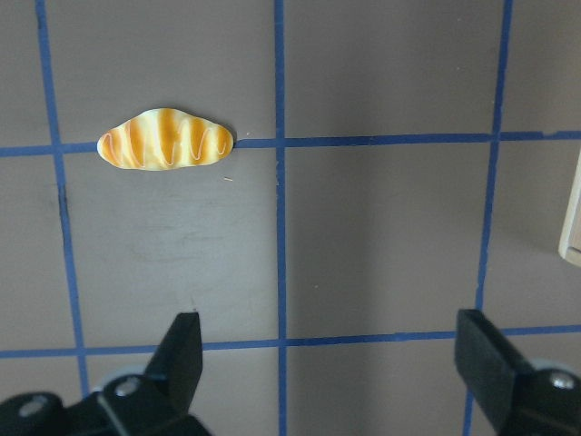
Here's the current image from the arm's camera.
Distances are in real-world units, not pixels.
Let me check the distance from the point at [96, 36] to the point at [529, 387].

470 mm

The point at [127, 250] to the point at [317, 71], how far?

285 mm

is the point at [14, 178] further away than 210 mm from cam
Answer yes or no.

yes

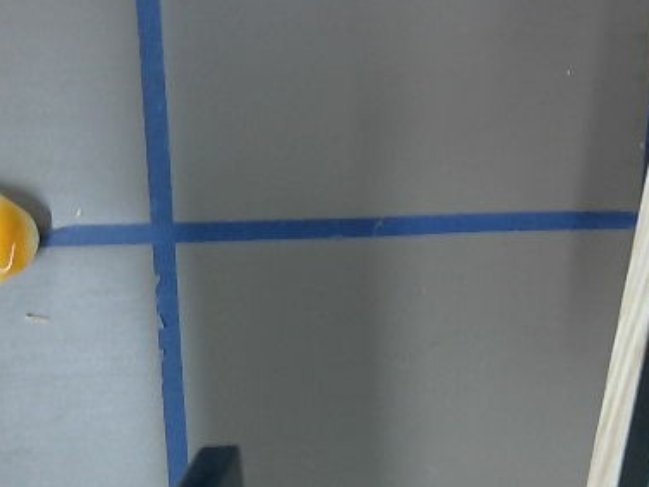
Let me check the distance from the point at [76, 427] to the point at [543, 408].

232 mm

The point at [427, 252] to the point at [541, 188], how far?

64 mm

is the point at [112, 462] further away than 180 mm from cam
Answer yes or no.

yes

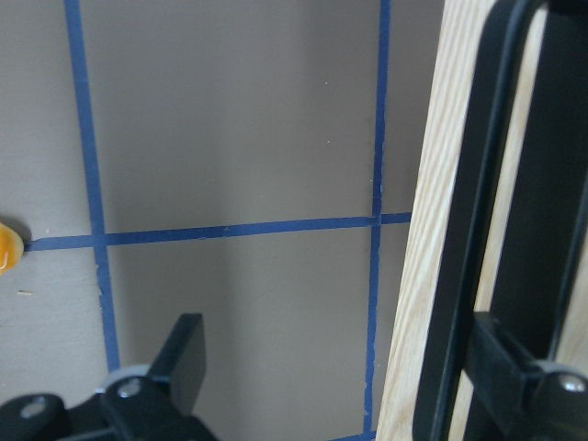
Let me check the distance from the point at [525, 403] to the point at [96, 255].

319 mm

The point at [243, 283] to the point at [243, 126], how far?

135 mm

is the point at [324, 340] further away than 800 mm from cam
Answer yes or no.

no

